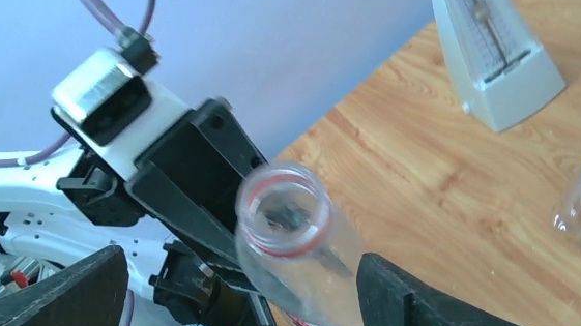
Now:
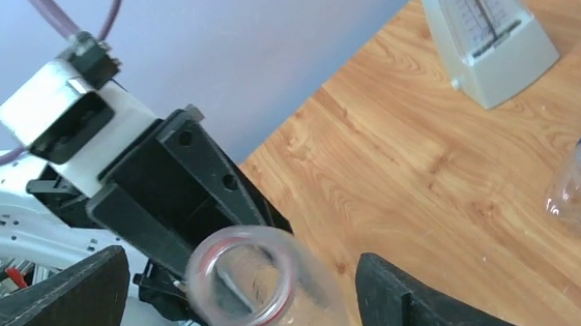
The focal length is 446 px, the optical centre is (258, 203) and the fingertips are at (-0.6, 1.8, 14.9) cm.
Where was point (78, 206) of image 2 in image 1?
[105, 202]
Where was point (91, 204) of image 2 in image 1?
[129, 183]
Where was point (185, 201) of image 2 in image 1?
[215, 184]
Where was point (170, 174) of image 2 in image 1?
[201, 158]
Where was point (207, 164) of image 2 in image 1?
[236, 146]
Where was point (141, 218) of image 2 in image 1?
[175, 195]
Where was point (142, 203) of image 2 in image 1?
[176, 182]
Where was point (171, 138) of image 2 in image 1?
[204, 122]
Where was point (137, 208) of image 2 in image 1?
[171, 186]
